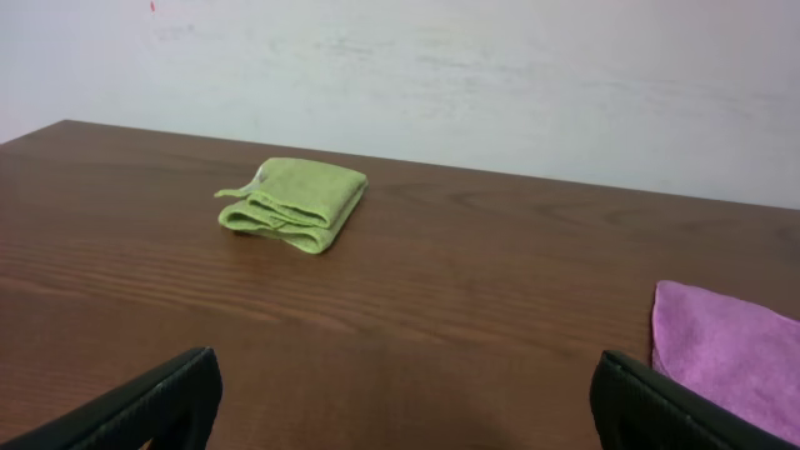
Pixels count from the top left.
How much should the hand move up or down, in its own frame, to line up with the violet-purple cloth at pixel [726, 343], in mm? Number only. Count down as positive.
174
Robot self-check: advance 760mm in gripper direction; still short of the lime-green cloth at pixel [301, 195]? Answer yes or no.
No.
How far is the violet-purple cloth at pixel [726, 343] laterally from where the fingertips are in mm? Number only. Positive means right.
282
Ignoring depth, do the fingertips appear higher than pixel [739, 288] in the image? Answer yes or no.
No.
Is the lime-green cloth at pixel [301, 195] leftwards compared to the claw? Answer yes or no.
Yes.
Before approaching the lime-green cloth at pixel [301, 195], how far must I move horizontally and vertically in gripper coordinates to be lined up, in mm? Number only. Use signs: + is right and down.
(-106, 85)
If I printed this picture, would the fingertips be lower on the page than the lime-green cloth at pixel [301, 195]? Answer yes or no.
Yes.
